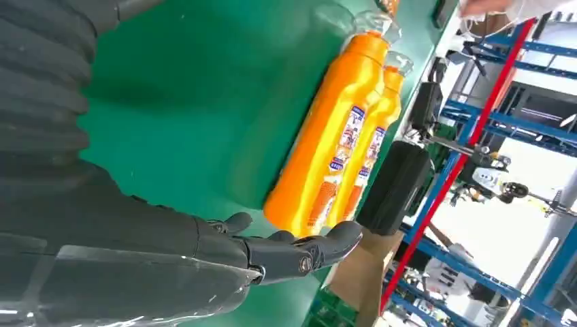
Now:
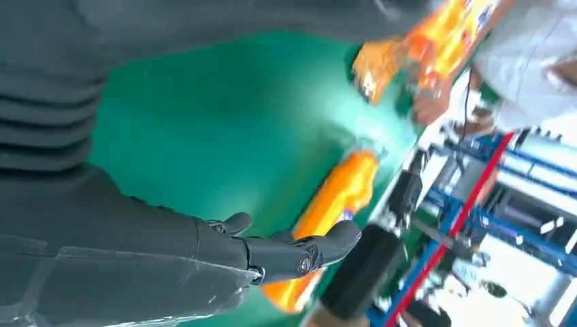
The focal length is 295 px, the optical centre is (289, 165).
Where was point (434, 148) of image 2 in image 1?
[452, 54]
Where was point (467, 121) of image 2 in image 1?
[487, 20]
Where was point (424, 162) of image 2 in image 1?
[442, 71]
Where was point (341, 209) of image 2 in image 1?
[372, 129]
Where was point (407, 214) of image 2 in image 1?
[430, 127]
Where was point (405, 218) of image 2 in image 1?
[428, 131]
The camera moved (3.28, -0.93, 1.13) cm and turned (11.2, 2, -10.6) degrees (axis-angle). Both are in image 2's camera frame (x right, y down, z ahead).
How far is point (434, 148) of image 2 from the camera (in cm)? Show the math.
Match in image 1: (452, 54)
Lens distortion: small
Without the rotation = (452, 54) rotated by (-11.2, -2, 10.6) degrees = (444, 146)
Parallax in x = 444 - 434 = 10 px
Pixels from centre = 444 - 289 = 155 px
Depth = (focal length · move right - pixels from centre · move ahead) / parallax = (295 · 3.28 - 155 · 1.13) / 10 = (967.6 - 175.15) / 10 = 792.45 / 10 = 79.2 cm
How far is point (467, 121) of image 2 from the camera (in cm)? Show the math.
Match in image 1: (487, 20)
Lens distortion: small
Without the rotation = (487, 20) rotated by (-11.2, -2, 10.6) degrees = (477, 122)
Parallax in x = 477 - 467 = 10 px
Pixels from centre = 477 - 289 = 188 px
Depth = (focal length · move right - pixels from centre · move ahead) / parallax = (295 · 3.28 - 188 · 1.13) / 10 = (967.6 - 212.44) / 10 = 755.16 / 10 = 75.5 cm
